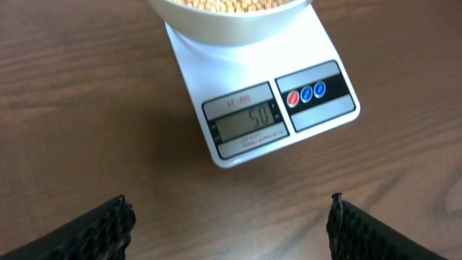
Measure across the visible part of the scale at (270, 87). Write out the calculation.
Physical size ≈ 15.0 cm
Opposite edges: (191, 98), (334, 47)
Apparent size = √((334 − 191)² + (98 − 47)²) = 152 px
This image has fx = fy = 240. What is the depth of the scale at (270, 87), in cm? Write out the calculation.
Distance from the camera = focal length × physical size / apparent size = 240 × 15.0 / 152 = 23.7 cm
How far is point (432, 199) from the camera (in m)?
0.223
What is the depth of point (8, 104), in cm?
22.3
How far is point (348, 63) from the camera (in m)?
0.256
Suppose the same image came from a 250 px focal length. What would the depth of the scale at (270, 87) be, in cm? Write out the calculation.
Distance from the camera = focal length × physical size / apparent size = 250 × 15.0 / 152 = 24.7 cm
